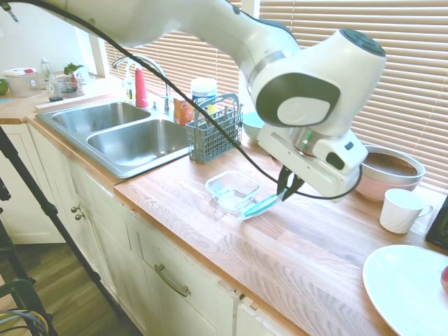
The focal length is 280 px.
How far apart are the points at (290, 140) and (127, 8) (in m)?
0.339
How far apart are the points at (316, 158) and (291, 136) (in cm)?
5.8
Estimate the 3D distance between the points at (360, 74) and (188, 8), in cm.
22.4
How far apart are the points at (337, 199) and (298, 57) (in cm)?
25.4
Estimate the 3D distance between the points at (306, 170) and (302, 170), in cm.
0.8
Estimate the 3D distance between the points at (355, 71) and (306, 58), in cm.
6.3
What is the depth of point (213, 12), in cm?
36.0
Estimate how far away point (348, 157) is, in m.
0.419
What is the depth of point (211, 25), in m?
0.372
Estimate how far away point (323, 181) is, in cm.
47.9
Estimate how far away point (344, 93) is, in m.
0.361
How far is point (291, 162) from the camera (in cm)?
51.6
